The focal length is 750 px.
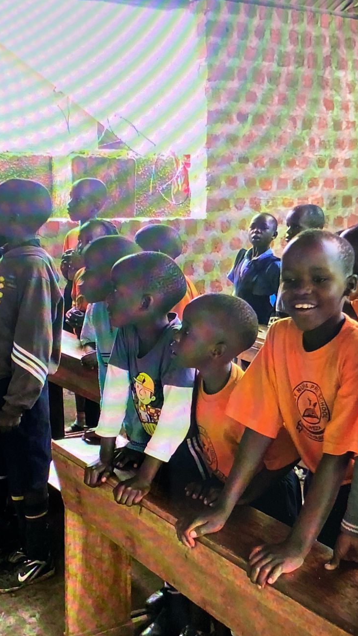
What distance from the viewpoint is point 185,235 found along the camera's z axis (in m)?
6.69

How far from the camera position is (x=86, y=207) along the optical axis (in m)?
4.62

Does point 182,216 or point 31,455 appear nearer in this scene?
point 31,455

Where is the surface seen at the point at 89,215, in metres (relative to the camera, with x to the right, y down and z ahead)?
(-0.56, -0.64, 4.68)

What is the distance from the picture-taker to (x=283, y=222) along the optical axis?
7.39 m

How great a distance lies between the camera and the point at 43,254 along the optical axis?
3102 mm

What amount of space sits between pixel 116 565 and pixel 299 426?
102 centimetres

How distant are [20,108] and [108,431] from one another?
949cm

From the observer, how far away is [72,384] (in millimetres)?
3996

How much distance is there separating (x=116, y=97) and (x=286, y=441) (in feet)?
20.1

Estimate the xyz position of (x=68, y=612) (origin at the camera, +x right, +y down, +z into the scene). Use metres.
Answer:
(-0.39, 1.04, 2.59)

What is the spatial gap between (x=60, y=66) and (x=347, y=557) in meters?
7.33

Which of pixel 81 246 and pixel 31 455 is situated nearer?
pixel 31 455

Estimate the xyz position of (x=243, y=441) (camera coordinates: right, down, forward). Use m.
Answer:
(0.18, 0.34, 2.04)

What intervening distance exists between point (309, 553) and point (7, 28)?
7171mm

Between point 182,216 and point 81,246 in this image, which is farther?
point 182,216

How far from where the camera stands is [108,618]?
267 centimetres

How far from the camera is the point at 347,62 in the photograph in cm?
753

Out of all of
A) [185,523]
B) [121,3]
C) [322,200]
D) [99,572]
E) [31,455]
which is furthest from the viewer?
[322,200]

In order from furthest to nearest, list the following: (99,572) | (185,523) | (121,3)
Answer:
(121,3) > (99,572) > (185,523)

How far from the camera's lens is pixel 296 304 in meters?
1.89

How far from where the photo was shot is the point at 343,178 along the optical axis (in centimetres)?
770

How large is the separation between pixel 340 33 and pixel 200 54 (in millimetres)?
1609
